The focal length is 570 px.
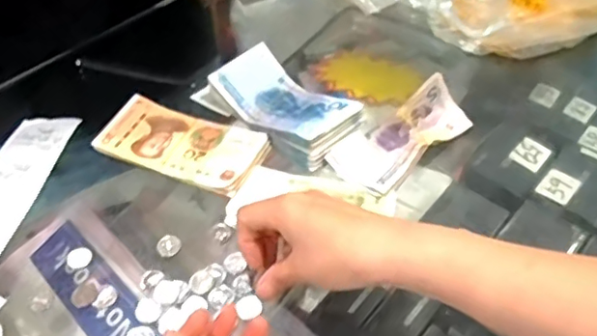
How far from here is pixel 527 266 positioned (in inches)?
13.04

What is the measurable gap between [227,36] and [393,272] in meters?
1.592

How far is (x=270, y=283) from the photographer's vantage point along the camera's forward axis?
0.407 meters

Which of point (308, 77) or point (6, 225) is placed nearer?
point (6, 225)

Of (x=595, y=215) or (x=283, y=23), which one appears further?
(x=283, y=23)

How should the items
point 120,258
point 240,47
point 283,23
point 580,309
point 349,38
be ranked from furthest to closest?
1. point 240,47
2. point 283,23
3. point 349,38
4. point 120,258
5. point 580,309

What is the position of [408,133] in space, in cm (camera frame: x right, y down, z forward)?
(10.0, -3.1, 52.2)

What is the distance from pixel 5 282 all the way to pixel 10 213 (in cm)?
16.7

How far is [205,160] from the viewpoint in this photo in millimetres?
499

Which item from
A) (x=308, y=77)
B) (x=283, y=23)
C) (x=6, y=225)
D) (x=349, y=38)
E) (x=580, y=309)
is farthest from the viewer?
(x=283, y=23)

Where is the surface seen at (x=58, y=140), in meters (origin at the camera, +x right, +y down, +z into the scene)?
(-0.219, -0.025, 0.523)

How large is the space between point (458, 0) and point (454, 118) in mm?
166

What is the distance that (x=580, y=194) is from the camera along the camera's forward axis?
0.537m

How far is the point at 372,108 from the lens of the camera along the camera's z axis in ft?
2.619

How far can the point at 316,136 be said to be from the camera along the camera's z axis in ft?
1.587

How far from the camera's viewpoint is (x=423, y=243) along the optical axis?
0.346 m

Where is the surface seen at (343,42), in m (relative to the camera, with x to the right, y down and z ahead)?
(0.082, -0.229, 1.049)

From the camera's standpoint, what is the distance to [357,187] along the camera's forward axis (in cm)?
48.1

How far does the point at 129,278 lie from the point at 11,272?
14.2 cm

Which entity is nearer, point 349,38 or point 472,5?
point 472,5

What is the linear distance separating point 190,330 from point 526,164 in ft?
1.249

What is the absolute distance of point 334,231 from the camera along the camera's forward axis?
0.363m

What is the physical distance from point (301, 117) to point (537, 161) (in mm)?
241
